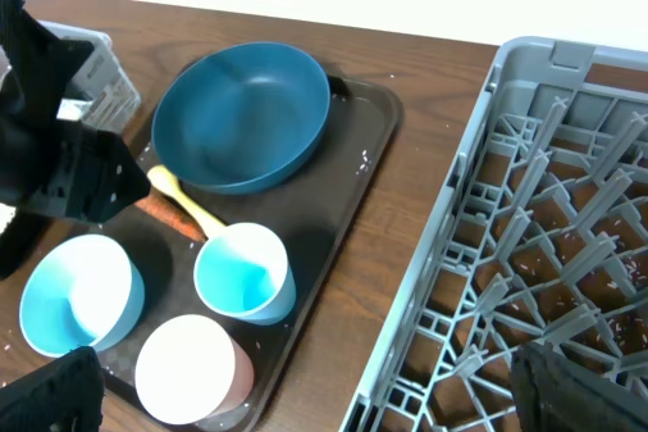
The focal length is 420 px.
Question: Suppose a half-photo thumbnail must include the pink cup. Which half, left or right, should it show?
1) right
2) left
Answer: 2

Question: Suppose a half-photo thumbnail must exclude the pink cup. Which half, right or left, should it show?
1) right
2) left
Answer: 1

